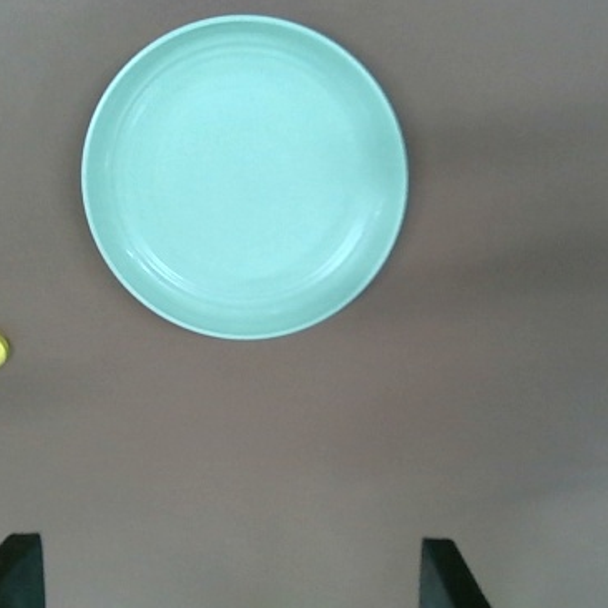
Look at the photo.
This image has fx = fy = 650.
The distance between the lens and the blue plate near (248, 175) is 16.1 inches.
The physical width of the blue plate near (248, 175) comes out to 7.8 inches.
